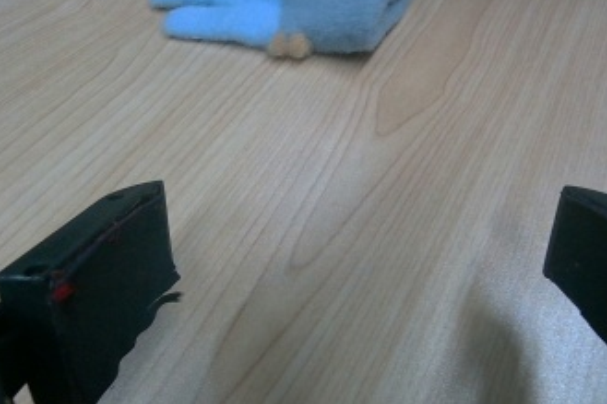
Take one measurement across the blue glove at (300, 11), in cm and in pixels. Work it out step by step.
Physical size ≈ 11.2 cm
Edges: (168, 11), (404, 11)
Size in the image = 404 - 168 = 236 px
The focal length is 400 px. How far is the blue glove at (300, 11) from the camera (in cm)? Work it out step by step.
Depth = focal length × physical size / size in the image = 400 × 11.2 / 236 = 19.0 cm
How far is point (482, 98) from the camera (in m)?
0.155
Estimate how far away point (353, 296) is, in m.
0.114
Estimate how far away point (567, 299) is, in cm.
11.0
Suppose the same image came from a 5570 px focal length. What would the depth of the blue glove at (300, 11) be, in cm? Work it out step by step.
Depth = focal length × physical size / size in the image = 5570 × 11.2 / 236 = 264.3 cm
